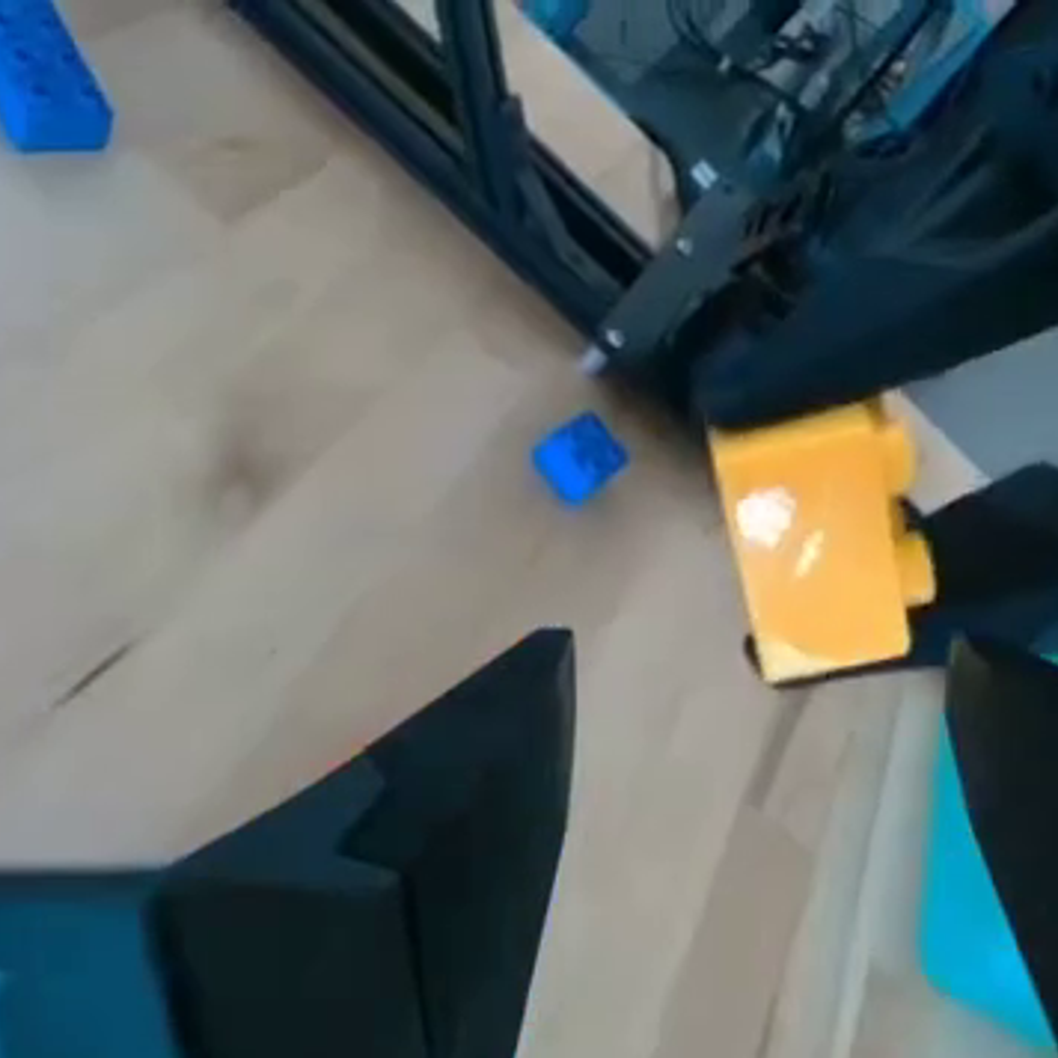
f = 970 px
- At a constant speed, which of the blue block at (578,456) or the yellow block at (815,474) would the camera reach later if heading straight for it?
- The blue block.
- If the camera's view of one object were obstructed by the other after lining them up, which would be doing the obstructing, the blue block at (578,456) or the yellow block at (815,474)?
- The yellow block.
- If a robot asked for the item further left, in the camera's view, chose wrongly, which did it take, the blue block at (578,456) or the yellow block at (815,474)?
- The yellow block.
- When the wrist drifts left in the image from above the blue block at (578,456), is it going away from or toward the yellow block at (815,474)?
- Away from.
